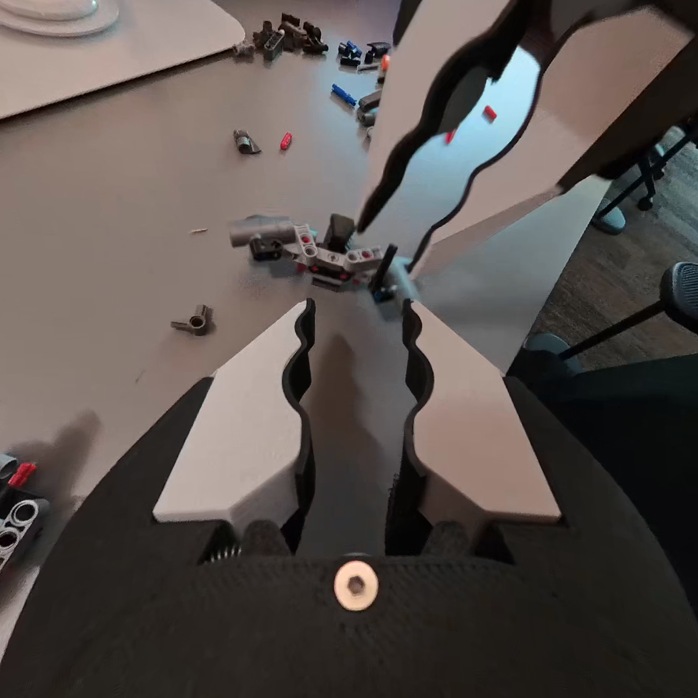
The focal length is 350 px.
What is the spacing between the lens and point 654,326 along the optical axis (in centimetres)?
144.2

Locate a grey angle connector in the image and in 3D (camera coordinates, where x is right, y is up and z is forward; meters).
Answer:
(195, 320), at (-0.072, 0.014, 0.170)

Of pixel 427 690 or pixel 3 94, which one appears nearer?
pixel 427 690

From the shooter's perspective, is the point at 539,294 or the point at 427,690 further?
the point at 539,294

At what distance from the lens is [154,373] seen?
0.528 ft

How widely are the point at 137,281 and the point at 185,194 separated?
2.53 inches

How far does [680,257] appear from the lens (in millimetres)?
1696

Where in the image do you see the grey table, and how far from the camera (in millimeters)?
(74, 238), 178 millimeters

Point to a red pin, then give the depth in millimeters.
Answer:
[286, 141], 240 millimeters

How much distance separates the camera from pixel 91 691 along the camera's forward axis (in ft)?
0.139

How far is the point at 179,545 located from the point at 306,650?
0.089 feet

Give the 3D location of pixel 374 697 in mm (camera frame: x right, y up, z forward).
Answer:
(3, -39, 41)

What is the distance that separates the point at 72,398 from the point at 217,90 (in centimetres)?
23.0

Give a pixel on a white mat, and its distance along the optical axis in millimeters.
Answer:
(119, 69), 231 millimeters

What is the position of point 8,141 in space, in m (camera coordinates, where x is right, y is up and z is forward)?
(-0.181, 0.111, 0.192)

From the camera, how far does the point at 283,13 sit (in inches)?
12.19

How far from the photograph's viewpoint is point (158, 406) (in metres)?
0.156

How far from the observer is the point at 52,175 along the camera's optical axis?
0.623 feet

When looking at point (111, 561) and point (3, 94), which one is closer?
point (111, 561)

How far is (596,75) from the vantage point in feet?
0.302

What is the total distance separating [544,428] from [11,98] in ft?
1.001
